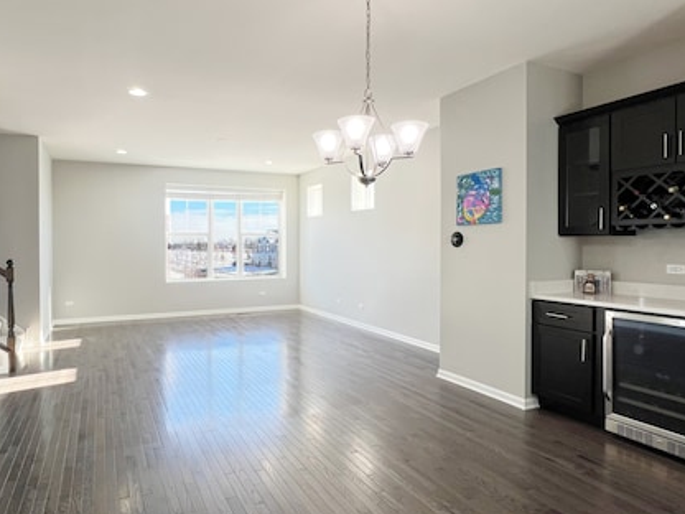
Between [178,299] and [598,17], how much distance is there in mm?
7255

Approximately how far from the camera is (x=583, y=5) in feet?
10.3

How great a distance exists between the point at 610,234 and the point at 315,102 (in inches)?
113

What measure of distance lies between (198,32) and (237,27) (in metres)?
0.29

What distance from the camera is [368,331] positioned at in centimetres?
724

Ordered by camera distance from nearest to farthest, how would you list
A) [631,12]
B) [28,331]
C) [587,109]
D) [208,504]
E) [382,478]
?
[208,504], [382,478], [631,12], [587,109], [28,331]

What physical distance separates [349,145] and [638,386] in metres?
2.61

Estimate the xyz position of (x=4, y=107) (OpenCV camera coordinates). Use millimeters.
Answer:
(-3577, -1580, 4260)

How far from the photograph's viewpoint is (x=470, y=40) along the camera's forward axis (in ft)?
11.5

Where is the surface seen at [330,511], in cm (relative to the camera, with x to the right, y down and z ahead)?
(-8, 134, 240)

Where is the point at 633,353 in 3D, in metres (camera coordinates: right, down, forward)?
(1.98, 0.67, 3.52)

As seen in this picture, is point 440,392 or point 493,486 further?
point 440,392

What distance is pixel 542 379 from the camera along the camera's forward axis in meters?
4.06

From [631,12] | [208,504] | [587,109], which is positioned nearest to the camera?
[208,504]

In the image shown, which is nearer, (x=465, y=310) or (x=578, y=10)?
(x=578, y=10)

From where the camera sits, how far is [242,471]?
8.99ft

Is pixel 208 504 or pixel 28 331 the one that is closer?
pixel 208 504

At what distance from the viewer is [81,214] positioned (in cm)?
725

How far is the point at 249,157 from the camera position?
24.3 ft

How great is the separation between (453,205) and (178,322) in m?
5.22

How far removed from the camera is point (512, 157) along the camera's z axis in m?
4.14

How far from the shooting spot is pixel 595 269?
4.37 m

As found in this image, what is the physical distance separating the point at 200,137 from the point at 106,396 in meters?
3.55
